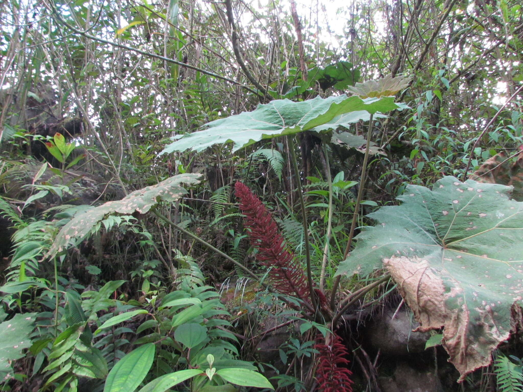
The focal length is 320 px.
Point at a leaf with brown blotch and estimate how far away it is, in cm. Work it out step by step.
Location: (122, 207)
Opposite edges: (46, 255), (200, 174)
Apparent span = √((200 - 46)² + (255 - 174)²) = 174 px
True span ≈ 60.8 cm
Distance from the camera = focal length · true span / apparent span = 320 · 60.8 / 174 = 111.8 cm
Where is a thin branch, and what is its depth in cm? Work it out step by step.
Location: (145, 52)
Opposite edges: (54, 16), (255, 92)
Apparent span = √((255 - 54)² + (92 - 16)²) = 215 px
True span ≈ 111.8 cm
Distance from the camera = focal length · true span / apparent span = 320 · 111.8 / 215 = 166.4 cm
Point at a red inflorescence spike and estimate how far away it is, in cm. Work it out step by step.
Location: (271, 245)
Opposite edges: (237, 182), (304, 299)
Apparent span = √((304 - 237)² + (299 - 182)²) = 135 px
True span ≈ 50.2 cm
Distance from the camera = focal length · true span / apparent span = 320 · 50.2 / 135 = 119.0 cm
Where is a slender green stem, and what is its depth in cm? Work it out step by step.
Location: (355, 210)
Opposite edges: (332, 309), (373, 114)
Apparent span = √((373 - 332)² + (309 - 114)²) = 199 px
True span ≈ 76.2 cm
Distance from the camera = focal length · true span / apparent span = 320 · 76.2 / 199 = 122.5 cm
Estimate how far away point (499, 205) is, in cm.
108.8
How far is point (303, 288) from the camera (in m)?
1.241
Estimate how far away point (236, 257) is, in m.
2.000
